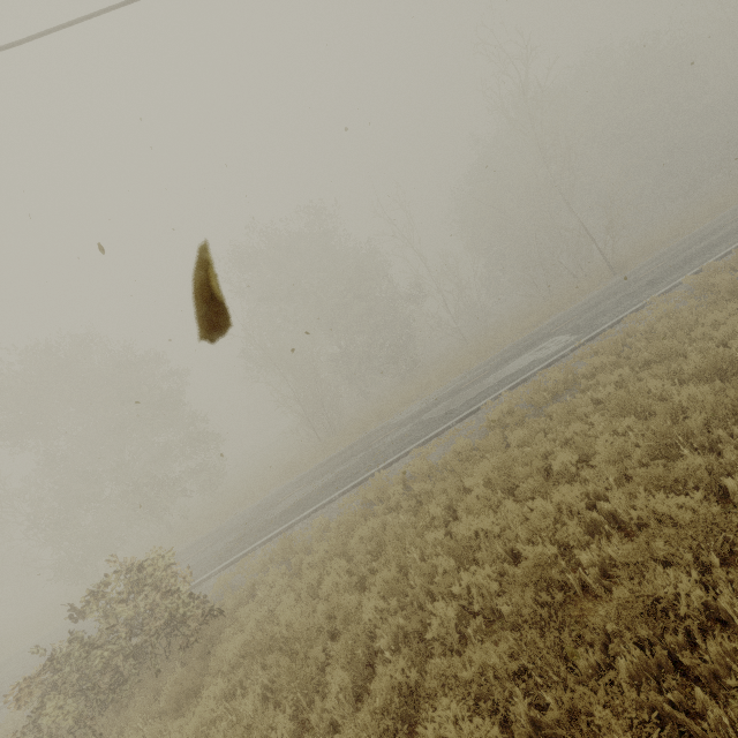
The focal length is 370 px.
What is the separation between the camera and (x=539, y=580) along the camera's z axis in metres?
4.84

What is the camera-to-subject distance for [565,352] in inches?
536

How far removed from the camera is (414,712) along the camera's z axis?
14.5 feet

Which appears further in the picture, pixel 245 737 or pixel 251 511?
pixel 251 511

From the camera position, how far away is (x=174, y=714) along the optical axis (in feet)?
21.7

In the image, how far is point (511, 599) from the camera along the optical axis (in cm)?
498

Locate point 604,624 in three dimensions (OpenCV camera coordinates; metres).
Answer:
(2.48, 2.69, 3.88)

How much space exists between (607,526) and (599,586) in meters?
0.94

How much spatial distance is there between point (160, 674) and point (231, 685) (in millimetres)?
2698

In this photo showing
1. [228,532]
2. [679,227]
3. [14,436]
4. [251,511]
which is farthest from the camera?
[679,227]

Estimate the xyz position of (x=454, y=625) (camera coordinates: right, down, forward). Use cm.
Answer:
(121, 362, 521)

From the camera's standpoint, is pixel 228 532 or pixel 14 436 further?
pixel 14 436

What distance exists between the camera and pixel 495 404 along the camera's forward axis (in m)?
13.1

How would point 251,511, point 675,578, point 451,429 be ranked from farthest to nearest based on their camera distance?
1. point 251,511
2. point 451,429
3. point 675,578

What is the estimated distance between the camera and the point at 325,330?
30812 mm

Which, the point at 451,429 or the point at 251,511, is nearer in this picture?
the point at 451,429

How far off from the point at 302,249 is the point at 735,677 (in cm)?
3088

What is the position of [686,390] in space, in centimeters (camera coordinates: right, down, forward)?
(550, 37, 639)

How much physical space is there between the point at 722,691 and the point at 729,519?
5.94 feet
